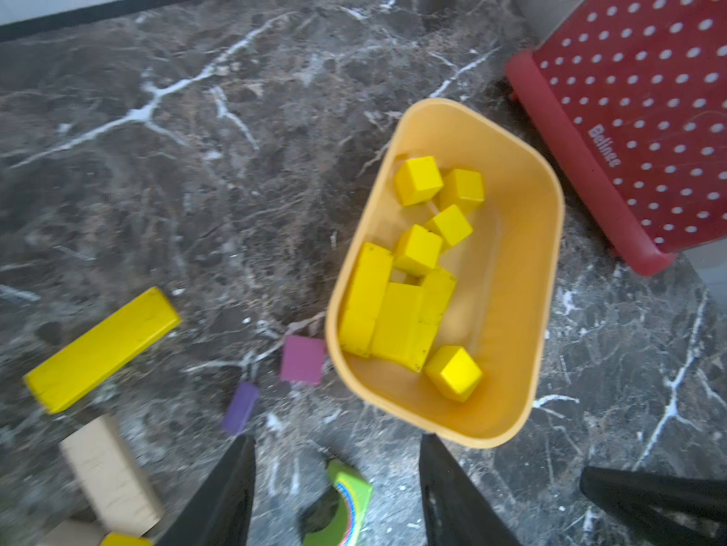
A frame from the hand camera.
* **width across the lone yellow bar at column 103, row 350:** 32 millimeters
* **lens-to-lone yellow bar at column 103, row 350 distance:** 211 millimeters
